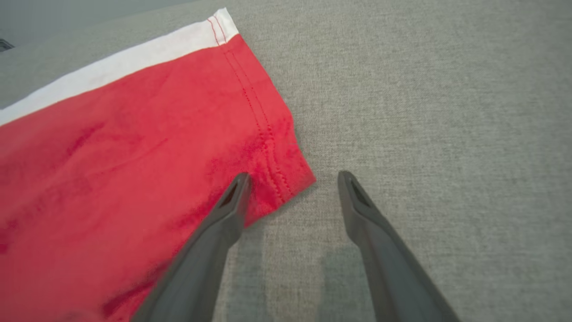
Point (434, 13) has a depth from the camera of 0.15 m.
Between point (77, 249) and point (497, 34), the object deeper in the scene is point (497, 34).
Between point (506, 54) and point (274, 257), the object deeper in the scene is point (506, 54).
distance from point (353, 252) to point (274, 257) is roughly 0.04 m
